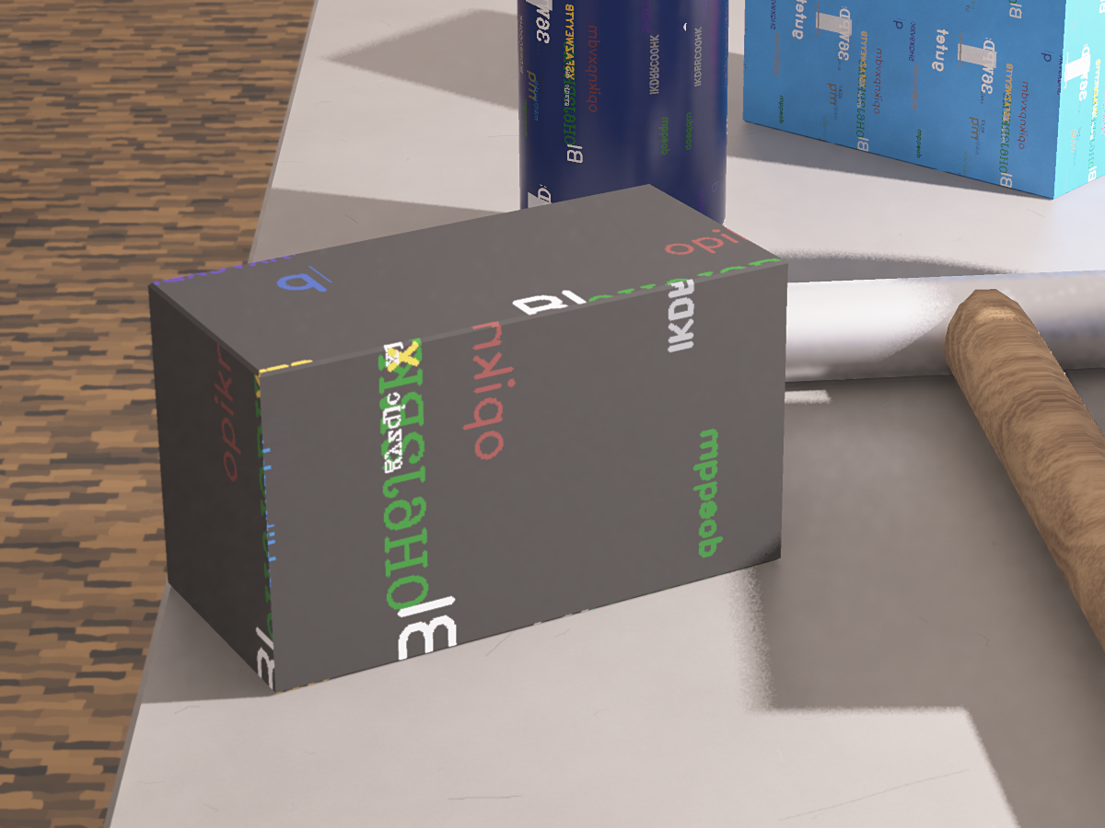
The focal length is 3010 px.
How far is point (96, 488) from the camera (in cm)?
229.7
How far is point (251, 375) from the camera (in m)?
0.63
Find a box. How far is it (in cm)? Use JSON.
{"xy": [468, 429], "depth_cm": 65.7}
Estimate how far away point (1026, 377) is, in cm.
75.0
